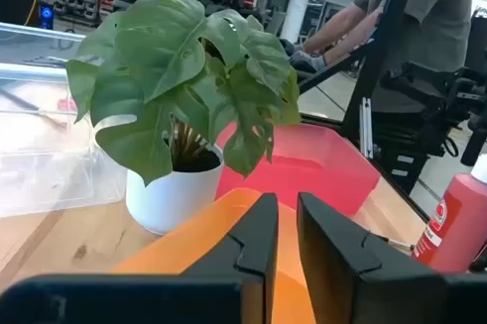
- Which direction, left or right, would a camera pan that heads toward the maroon-pink bottle at (x=475, y=201)?
- right
- Between saying the maroon-pink bottle at (x=475, y=201) is on the photo's right and saying it is on the photo's left, which is accurate, the first or the second?
- the first
